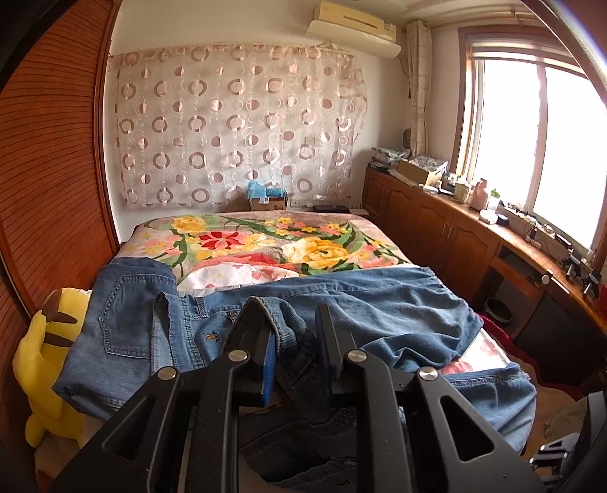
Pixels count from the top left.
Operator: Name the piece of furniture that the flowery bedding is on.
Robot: The flowery bedding is on the bed.
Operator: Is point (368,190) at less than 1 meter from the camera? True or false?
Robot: false
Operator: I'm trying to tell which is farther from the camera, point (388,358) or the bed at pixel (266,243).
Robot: the bed at pixel (266,243)
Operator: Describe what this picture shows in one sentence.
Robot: A robot's gripper holds a pair of blue jeans over a bed in a bedroom with a patterned curtain, a long wooden cabinet and desk by a bright window, and a yellow plush toy on the left.
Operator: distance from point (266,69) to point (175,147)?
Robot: 0.95 meters
